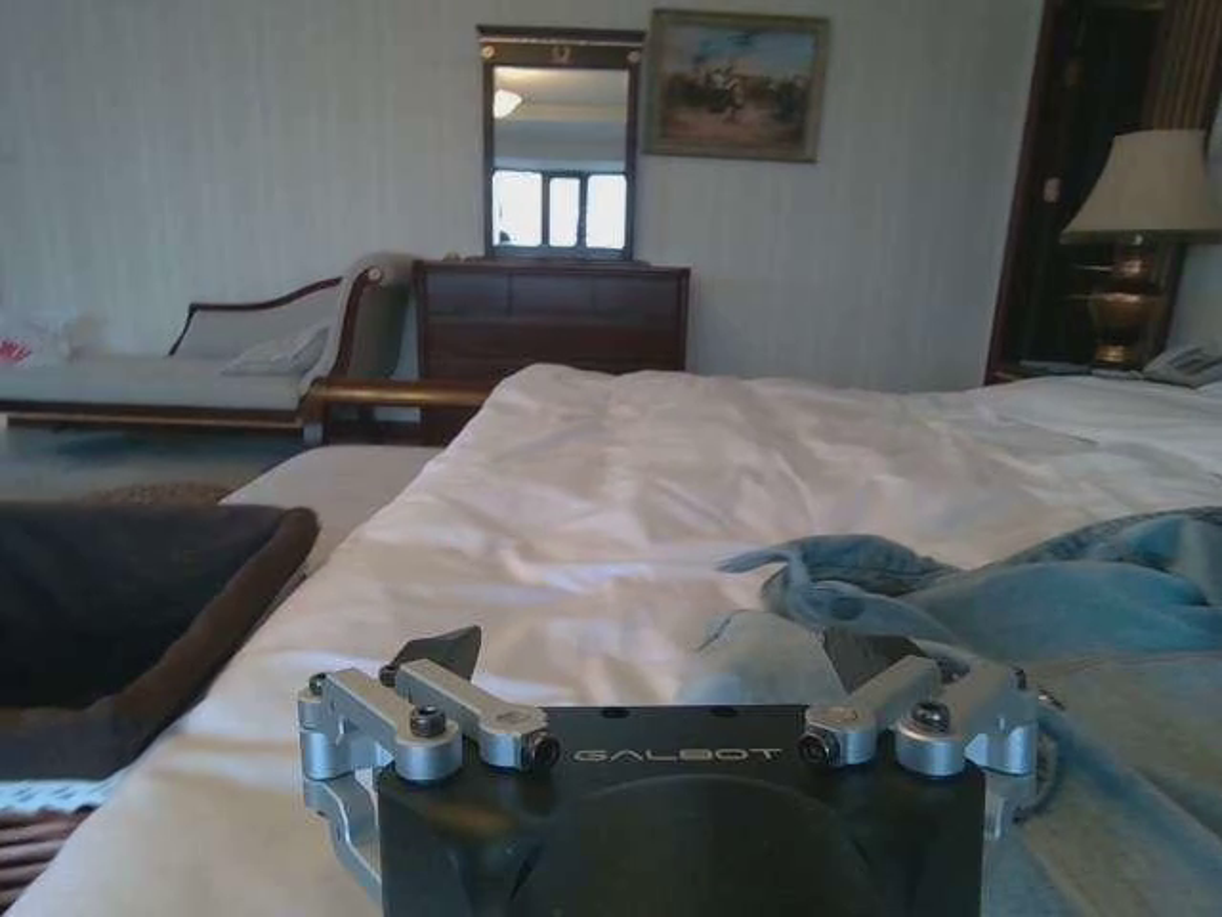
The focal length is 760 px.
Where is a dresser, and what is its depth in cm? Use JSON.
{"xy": [489, 316], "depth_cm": 319.7}
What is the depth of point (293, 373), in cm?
304.5
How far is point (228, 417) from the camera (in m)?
3.025
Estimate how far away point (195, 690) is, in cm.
39.8
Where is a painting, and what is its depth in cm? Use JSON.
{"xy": [736, 77], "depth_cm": 341.1}
